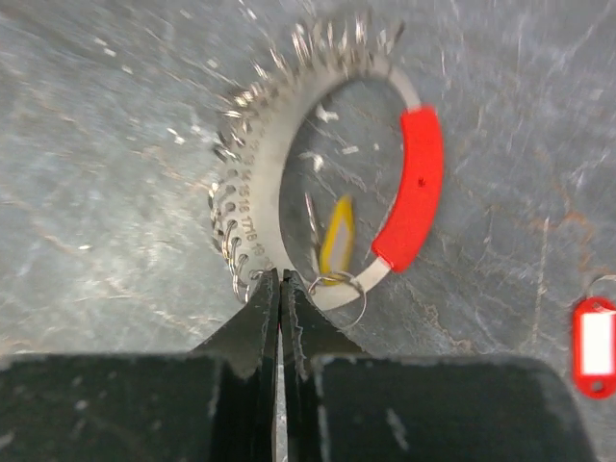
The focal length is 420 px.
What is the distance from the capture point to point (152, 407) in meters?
0.031

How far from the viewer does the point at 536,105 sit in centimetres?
21.2

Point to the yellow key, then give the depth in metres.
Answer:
(338, 236), 0.207 metres

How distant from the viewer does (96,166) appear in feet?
0.690

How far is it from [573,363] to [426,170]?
0.118 m

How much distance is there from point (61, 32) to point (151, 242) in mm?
122

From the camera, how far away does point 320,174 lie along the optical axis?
0.690 ft

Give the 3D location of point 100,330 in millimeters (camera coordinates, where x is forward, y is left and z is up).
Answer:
(207, 107, -51)

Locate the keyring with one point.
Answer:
[265,164]

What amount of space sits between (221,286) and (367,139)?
0.342 ft

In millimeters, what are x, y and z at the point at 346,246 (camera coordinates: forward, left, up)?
(207, -19, -8)

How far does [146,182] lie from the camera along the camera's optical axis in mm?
210

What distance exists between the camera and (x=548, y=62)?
0.697 feet

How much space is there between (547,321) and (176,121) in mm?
210

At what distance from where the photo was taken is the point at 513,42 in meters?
0.213

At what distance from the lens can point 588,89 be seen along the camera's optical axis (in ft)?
0.696
